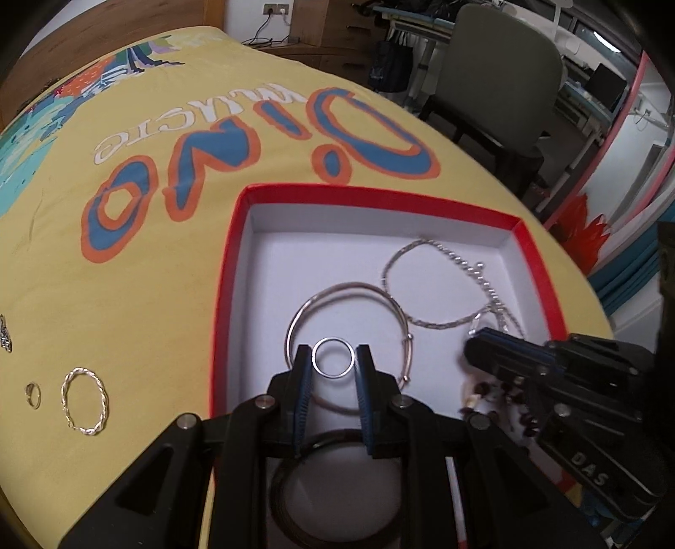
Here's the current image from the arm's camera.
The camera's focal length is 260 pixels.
What's the depth of the red box at (231, 270) in this frame? 11.8 centimeters
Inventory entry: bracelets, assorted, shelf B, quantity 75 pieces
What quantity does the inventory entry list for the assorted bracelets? 75 pieces
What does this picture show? Black gripper jaws hold a small silver ring over a white box with a red rim that contains bracelets, on a bed with a yellow patterned cover.
Any idea how far point (328, 213) is from the red box at (231, 270)? 6.9 centimeters
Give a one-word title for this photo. Jewelry
